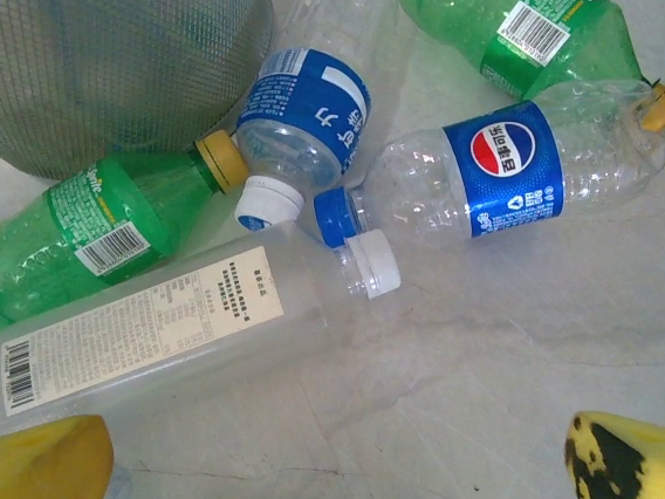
If the robot clears objects from left to right in the image, which does it pick first, the green-and-white label at (534,35) or the bottle at (304,117)?

the bottle

If I poke the right side of the bottle at (304,117), as seen in the image, does it move closer to the green-and-white label at (534,35)?

no

In a top-to-bottom list of what's in the photo, would the green-and-white label at (534,35) be placed ahead of the bottle at (304,117)?

yes

